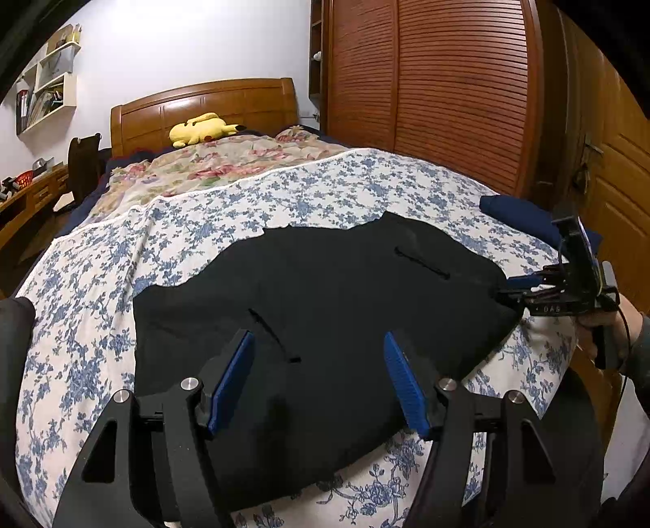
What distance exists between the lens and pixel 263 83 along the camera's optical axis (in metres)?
1.387

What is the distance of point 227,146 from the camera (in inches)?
47.95

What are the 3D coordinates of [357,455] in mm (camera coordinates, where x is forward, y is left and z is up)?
(143, -27, -128)

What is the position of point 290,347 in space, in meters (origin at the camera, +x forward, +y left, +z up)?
(0.227, 0.027, -0.067)

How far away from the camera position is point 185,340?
0.748ft

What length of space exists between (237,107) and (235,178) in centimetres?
105.8

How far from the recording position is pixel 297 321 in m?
0.257

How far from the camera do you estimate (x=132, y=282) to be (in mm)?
314

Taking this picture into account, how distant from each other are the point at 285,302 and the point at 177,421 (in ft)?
0.738

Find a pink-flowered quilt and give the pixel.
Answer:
[211,167]

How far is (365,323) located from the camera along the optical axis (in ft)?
0.827

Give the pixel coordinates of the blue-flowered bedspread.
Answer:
(102, 325)

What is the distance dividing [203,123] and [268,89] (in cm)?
55.9

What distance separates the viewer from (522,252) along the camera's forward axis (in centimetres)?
41.2

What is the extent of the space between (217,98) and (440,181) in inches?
60.33

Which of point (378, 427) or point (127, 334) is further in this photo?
point (127, 334)

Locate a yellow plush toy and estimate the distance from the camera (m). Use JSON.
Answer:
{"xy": [201, 129], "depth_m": 1.235}

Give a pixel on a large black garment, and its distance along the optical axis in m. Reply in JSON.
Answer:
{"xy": [325, 309], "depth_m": 0.272}

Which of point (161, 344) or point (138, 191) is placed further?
point (138, 191)

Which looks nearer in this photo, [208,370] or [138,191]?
[208,370]

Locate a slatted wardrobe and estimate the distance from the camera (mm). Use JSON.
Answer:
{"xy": [447, 89], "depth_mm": 699}

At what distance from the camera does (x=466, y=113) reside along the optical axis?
2.242 ft
